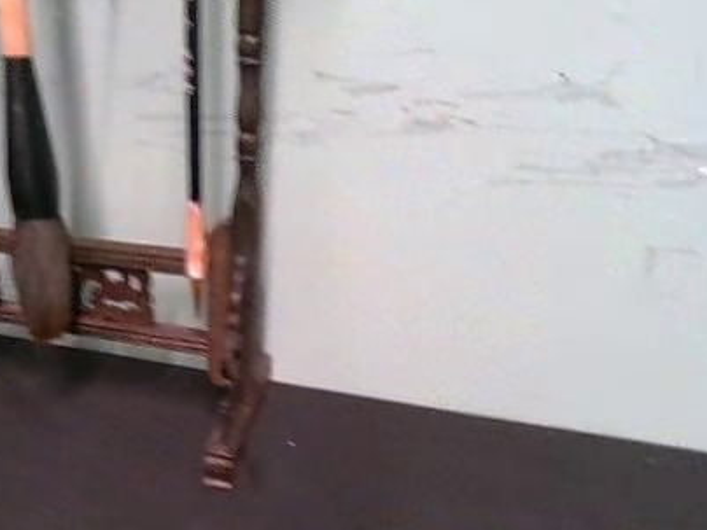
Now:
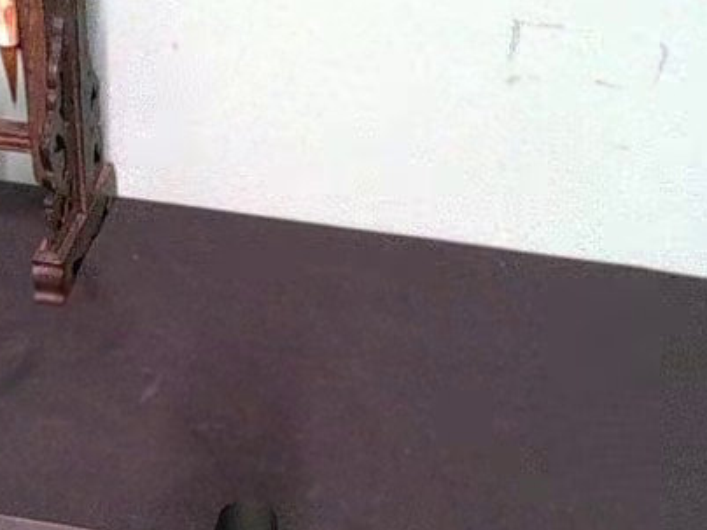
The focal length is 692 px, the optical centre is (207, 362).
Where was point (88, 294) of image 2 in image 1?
[252, 480]
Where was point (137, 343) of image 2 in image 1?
out of view
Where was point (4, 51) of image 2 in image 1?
[194, 281]
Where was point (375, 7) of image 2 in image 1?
[515, 235]
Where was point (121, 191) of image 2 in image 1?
[275, 377]
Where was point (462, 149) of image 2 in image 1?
[603, 353]
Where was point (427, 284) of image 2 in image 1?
[573, 480]
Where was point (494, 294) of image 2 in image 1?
[643, 493]
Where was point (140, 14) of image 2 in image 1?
[303, 238]
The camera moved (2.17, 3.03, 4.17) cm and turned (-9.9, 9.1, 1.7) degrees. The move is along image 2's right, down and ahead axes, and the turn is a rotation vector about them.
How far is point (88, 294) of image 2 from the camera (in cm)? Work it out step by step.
In image 1: (252, 480)
Lens distortion: small
Corrected for the turn = (252, 480) rotated by (9.9, -9.1, -1.7) degrees = (143, 359)
Shift in y = 359 − 294 = 65 px
Pixels from centre = 359 − 362 = -3 px
Depth = (focal length × move down − pixels from centre × move ahead) ÷ shift = (692 × 3.03 − (-3) × 4.17) ÷ 65 = (2096.76 − (-12.51)) ÷ 65 = 2109.27 ÷ 65 = 32.5 cm
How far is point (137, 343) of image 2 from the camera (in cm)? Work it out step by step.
In image 1: out of view, so can't triangulate
Estimated depth ≈ 29.2 cm
